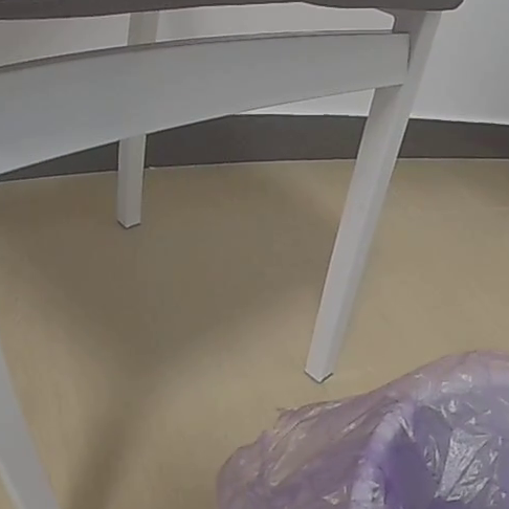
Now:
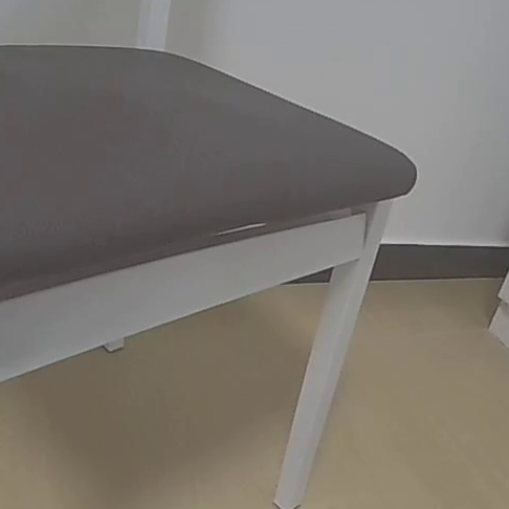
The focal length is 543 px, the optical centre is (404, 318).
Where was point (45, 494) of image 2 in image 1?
[64, 371]
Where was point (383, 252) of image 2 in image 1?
[415, 119]
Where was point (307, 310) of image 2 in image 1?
[333, 184]
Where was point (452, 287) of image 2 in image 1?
[479, 167]
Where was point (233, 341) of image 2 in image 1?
[254, 215]
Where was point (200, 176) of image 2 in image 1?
out of view
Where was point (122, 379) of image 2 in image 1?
[140, 254]
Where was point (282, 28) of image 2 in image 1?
out of view
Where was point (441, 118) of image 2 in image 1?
out of view
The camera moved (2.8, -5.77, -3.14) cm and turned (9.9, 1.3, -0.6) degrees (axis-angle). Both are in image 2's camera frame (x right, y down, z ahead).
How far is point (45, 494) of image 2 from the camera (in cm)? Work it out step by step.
In image 1: (64, 371)
Lens distortion: too large to triangulate
Depth ≈ 52.0 cm
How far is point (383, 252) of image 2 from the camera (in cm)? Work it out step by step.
In image 1: (415, 119)
Lens distortion: too large to triangulate
Depth ≈ 115.9 cm
